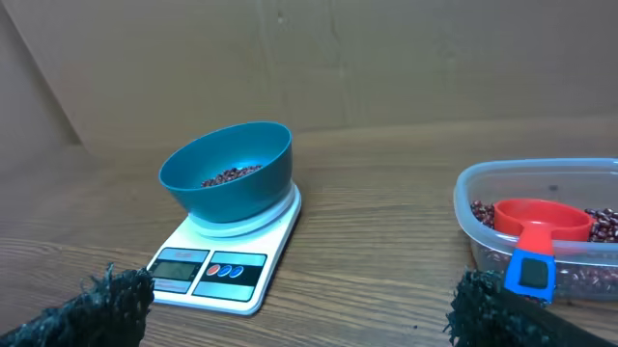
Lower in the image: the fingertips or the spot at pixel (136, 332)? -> The spot at pixel (136, 332).
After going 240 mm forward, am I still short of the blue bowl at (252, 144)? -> Yes.
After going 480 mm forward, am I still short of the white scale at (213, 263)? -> No.
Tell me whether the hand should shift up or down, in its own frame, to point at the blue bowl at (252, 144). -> Down.
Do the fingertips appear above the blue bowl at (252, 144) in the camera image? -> No.
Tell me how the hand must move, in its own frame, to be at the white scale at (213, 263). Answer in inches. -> 4.1 in to the left, then 6.4 in down, then 7.8 in forward.
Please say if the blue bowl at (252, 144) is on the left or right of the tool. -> Left.
